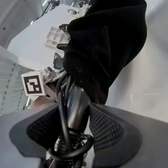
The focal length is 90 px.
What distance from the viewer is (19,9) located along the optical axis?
3.937 m

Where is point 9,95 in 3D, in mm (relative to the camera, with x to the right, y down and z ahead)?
(-3131, 683, 3020)

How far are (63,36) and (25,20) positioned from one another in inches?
221.04

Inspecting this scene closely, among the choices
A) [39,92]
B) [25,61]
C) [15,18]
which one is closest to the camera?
[39,92]

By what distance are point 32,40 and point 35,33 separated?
43.6 centimetres

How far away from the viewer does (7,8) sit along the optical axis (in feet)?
9.633

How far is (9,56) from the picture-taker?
1921 mm

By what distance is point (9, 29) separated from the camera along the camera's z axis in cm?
406.5

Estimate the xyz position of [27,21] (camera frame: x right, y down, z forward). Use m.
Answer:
(-5.195, -5.439, 5.438)

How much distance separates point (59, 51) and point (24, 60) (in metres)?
1.582

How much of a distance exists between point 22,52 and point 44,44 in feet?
3.437

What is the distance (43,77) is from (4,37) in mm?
7269

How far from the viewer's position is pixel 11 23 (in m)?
3.924

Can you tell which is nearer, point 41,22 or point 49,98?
point 49,98

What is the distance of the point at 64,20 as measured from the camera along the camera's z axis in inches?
137.58

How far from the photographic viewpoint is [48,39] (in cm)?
330.2

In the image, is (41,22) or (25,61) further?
(41,22)

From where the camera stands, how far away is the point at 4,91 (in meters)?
2.603

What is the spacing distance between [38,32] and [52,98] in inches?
170.65

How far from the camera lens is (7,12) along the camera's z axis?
3142 mm

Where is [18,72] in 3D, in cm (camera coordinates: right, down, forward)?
(-259.8, -31.7, 285.6)

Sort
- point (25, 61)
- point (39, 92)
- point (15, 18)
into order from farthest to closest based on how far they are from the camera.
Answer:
1. point (15, 18)
2. point (25, 61)
3. point (39, 92)
